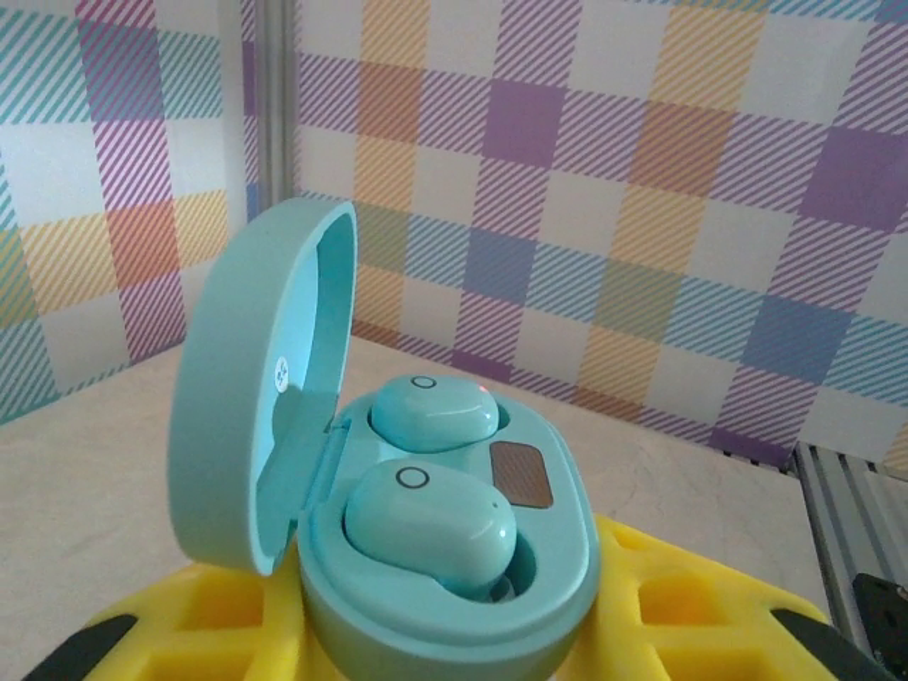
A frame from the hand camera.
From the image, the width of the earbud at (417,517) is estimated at 1.2 cm.
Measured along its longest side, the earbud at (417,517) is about 1.9 cm.
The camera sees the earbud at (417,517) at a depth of 5.9 cm.
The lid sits 5.2 cm from the camera.
